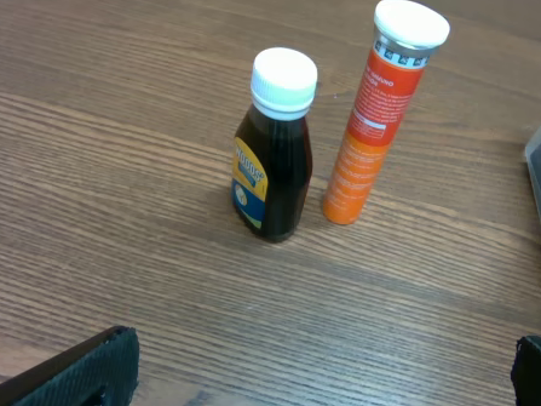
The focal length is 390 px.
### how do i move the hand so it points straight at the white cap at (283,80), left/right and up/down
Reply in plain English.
Lining the jaws up with the white cap at (283,80) requires a translation of 1.7 centimeters to the left and 4.8 centimeters up.

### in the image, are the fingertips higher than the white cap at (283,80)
No.

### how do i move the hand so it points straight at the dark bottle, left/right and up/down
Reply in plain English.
Lining the jaws up with the dark bottle requires a translation of 2.5 centimeters to the left and 1.0 centimeters up.

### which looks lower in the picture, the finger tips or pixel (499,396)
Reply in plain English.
In the picture, pixel (499,396) appears lower than the finger tips.

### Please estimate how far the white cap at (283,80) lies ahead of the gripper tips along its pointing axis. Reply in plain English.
The gripper's remaining advance to be level with the white cap at (283,80) is 10.9 centimeters.

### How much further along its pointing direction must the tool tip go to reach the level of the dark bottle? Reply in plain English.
Along where the gripper points, the separation between its tips and the dark bottle is 12.0 centimeters.

